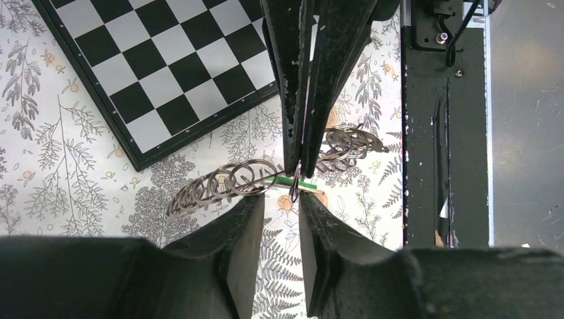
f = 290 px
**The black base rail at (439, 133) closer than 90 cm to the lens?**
Yes.

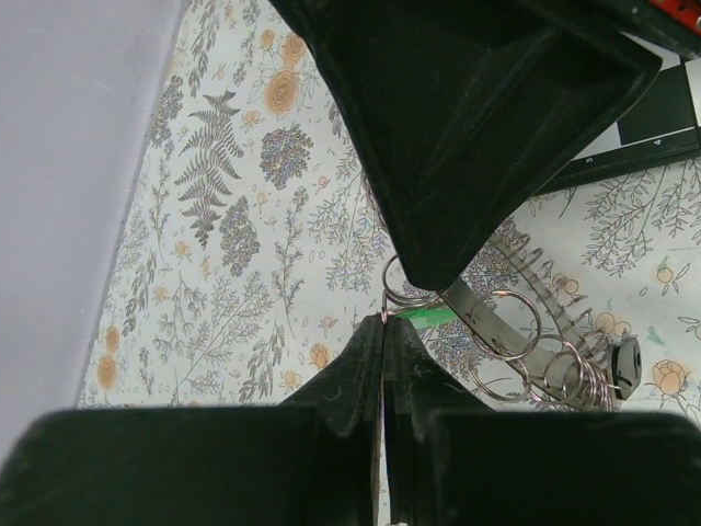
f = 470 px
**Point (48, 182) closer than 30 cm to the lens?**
No.

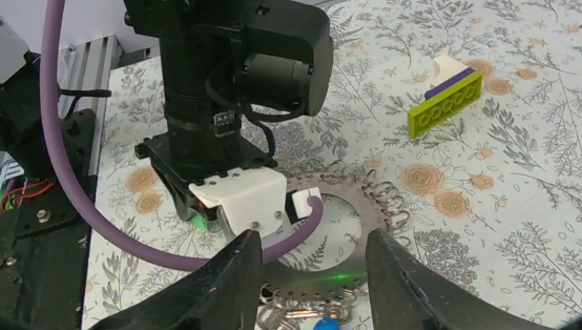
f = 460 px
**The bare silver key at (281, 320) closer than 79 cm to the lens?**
Yes.

